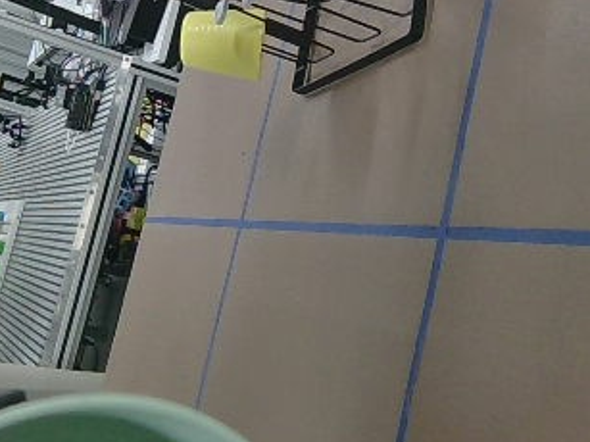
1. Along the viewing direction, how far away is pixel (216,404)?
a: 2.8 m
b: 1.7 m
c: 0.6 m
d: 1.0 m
d
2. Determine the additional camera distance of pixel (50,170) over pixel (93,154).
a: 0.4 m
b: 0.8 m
a
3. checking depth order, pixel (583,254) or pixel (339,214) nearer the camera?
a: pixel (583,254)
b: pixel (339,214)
a
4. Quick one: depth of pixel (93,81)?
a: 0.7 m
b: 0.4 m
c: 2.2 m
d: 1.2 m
c
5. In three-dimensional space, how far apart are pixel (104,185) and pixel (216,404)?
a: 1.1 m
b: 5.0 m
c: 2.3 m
a
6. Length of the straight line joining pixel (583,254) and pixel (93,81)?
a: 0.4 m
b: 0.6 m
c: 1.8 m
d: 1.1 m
c
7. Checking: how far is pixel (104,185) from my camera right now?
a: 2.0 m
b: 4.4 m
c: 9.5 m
a
